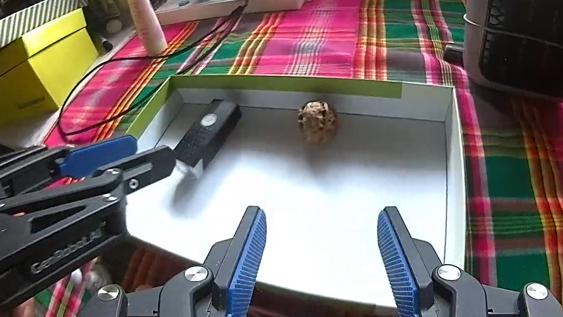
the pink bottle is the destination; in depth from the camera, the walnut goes farther
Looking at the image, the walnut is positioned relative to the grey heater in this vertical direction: down.
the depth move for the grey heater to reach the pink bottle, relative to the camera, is farther
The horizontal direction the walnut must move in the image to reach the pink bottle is left.
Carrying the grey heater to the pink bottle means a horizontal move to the left in the frame.
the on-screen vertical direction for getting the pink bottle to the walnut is down
